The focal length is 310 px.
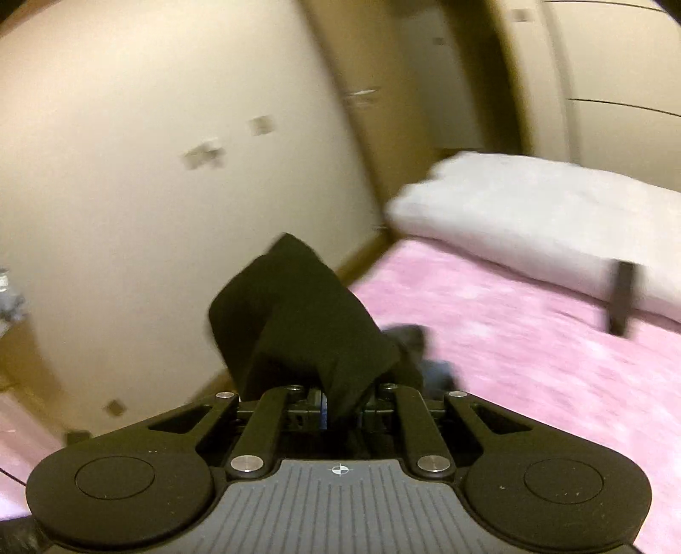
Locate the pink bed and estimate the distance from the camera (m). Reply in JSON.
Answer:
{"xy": [532, 362], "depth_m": 0.462}

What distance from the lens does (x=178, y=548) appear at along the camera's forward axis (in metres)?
0.033

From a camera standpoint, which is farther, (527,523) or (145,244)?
(145,244)

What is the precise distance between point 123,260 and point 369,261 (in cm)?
151.6

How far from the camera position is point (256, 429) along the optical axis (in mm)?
71

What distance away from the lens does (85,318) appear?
117.0 centimetres

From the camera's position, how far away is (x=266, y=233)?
173.2 cm

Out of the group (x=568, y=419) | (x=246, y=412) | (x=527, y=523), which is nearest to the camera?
(x=527, y=523)

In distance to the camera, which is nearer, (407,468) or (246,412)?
(407,468)

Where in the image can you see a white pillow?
(532, 221)

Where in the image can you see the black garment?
[298,315]

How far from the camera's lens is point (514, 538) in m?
0.034

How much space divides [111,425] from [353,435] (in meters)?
1.791

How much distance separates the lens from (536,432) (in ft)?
0.201

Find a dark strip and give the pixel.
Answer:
[622,298]

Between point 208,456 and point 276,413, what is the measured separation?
0.072 feet

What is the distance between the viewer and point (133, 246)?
1.283m

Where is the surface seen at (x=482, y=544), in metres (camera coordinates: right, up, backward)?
(0.023, -0.039, -0.034)

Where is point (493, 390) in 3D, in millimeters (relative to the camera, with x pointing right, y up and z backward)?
(258, -156, -452)

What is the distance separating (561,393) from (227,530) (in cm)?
54.0

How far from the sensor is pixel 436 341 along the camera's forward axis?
0.574 metres
